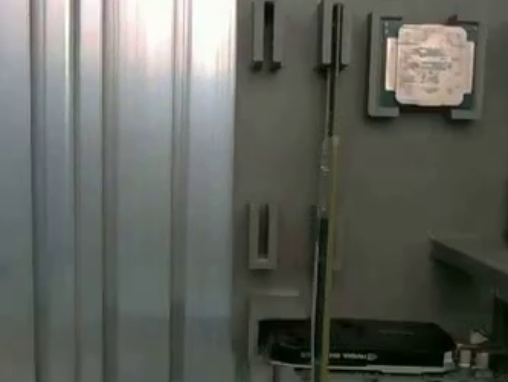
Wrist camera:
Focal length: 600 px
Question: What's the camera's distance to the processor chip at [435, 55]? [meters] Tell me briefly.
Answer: The processor chip at [435, 55] is at a depth of 0.324 m.

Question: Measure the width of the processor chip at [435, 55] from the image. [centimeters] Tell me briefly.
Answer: The processor chip at [435, 55] measures 4.3 cm across.

